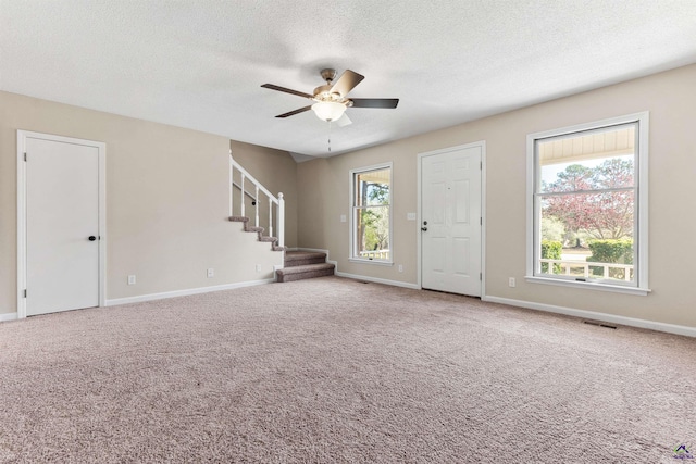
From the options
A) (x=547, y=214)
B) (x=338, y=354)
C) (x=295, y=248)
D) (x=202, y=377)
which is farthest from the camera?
(x=295, y=248)

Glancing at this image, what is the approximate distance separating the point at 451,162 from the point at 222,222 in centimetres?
367

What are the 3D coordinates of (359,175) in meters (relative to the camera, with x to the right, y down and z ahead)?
(0.22, -1.10, 6.39)

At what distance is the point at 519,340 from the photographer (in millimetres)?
2910

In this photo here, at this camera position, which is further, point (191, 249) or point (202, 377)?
point (191, 249)

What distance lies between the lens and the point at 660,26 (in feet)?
7.79

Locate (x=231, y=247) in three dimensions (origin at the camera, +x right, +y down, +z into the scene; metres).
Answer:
(-1.92, 0.25, 5.36)

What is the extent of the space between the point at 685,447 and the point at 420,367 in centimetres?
133

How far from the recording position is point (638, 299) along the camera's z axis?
10.7 feet

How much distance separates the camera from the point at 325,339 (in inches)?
116

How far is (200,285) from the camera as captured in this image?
5.01 metres

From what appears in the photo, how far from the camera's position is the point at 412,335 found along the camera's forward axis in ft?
10.0

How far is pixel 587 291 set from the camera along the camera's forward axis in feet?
11.8

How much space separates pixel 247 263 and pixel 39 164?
9.48 ft

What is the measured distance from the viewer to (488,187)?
4.41 m

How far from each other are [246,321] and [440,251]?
300 centimetres

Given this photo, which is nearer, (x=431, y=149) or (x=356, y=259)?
(x=431, y=149)

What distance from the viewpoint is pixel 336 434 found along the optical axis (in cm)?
160

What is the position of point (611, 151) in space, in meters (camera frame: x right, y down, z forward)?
(2.83, -0.86, 3.51)

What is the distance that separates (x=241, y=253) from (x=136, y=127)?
7.67 feet

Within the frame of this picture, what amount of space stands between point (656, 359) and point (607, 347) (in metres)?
0.31

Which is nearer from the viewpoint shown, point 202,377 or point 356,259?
point 202,377

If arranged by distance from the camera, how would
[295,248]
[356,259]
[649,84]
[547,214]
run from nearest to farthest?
[649,84], [547,214], [356,259], [295,248]
